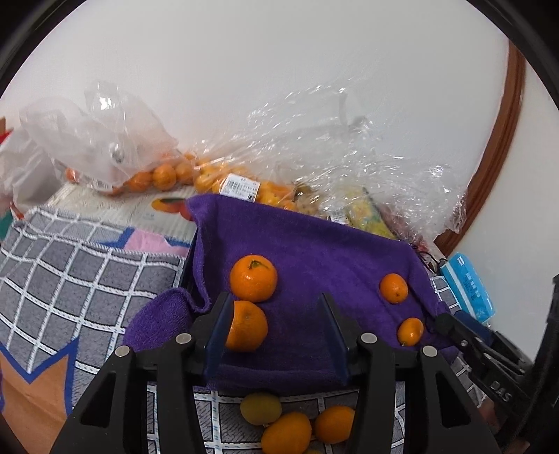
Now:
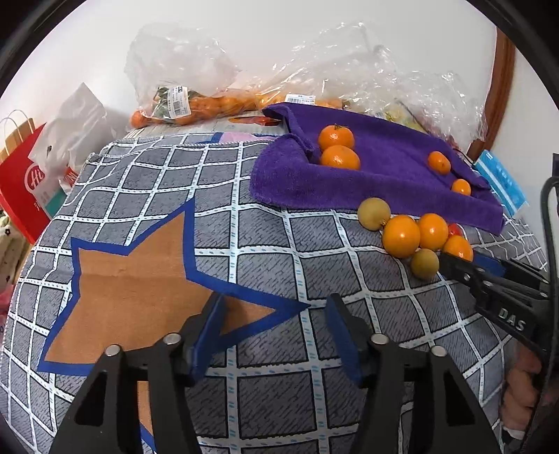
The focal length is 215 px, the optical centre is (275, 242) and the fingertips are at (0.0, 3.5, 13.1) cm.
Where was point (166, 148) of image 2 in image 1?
[71, 245]
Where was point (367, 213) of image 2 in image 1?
[251, 410]
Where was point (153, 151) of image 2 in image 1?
[59, 246]
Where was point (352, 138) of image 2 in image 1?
[272, 281]
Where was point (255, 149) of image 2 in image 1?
[152, 276]
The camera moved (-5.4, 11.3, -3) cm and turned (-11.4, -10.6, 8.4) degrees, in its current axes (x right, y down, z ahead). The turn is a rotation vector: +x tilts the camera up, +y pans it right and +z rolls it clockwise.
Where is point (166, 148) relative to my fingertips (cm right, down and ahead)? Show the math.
Same point in image 1: (71, 245)
Lens distortion: too large to triangulate
Depth ≈ 22.2 cm
Right of the camera ≈ -13.4 cm
Down from the camera ≈ -11.6 cm
Offset = (right, down, depth) - fingertips = (-13.4, -11.6, 22.2) - (0.0, 3.5, 13.1) = (-13.4, -15.1, 9.1) cm
Between the fingers? no
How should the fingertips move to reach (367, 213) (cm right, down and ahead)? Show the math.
Same point in image 1: (251, 410)
Lens distortion: too large to triangulate
Depth ≈ 16.0 cm
Right of the camera ≈ 7.3 cm
Down from the camera ≈ -2.3 cm
Offset = (right, down, depth) - fingertips = (7.3, -2.3, 16.0) - (0.0, 3.5, 13.1) = (7.3, -5.8, 2.9) cm
Between the fingers? no
